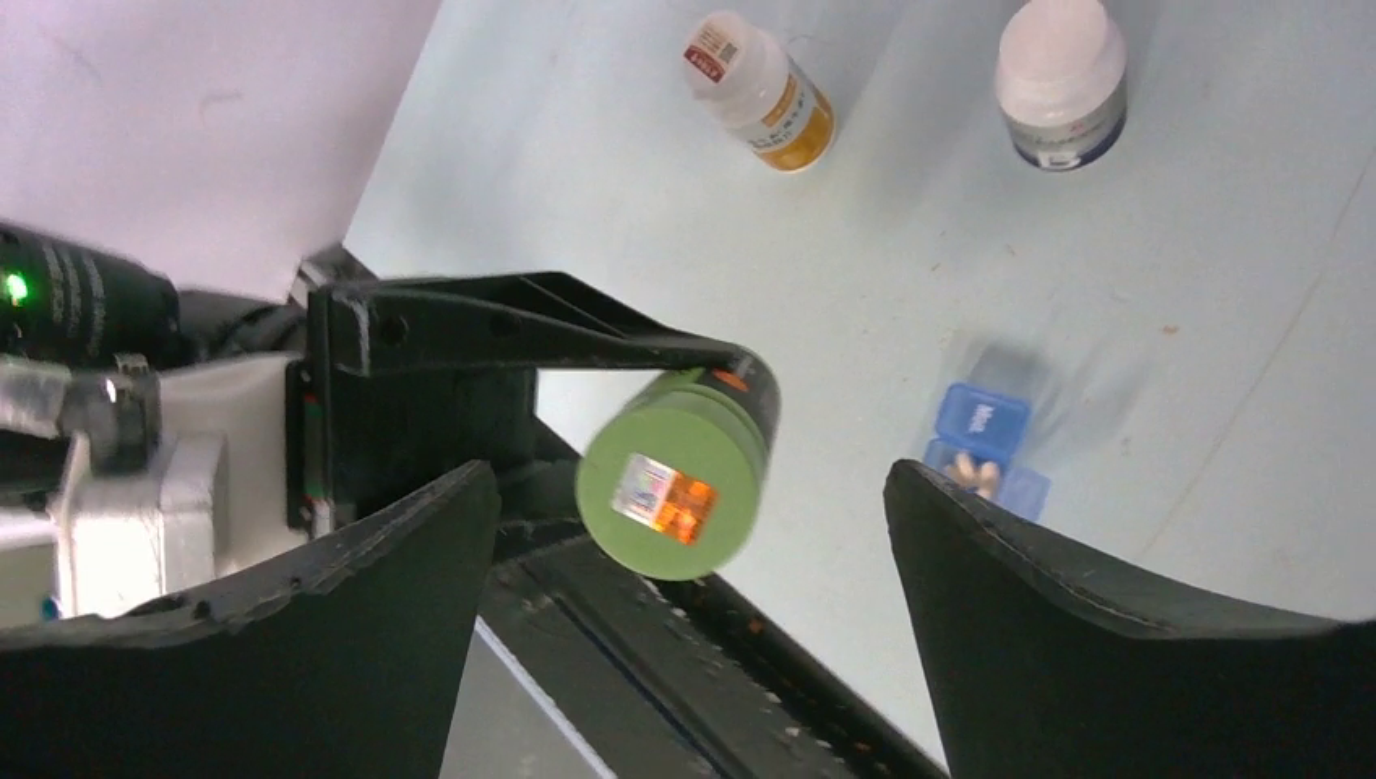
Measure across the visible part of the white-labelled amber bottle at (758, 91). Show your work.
Real span ≈ 4.7 cm
Edge pixels: (724, 126), (791, 59)
Apparent span = √((791 - 724)² + (126 - 59)²) = 95 px
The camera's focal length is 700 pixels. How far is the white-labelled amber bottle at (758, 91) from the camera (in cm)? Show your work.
Depth = focal length · real span / apparent span = 700 · 4.7 / 95 = 34.6 cm
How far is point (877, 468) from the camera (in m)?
0.384
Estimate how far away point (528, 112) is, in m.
0.551
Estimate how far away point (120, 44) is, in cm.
52.4
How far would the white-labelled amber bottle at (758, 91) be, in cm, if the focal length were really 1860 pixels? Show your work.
Depth = focal length · real span / apparent span = 1860 · 4.7 / 95 = 92.0 cm
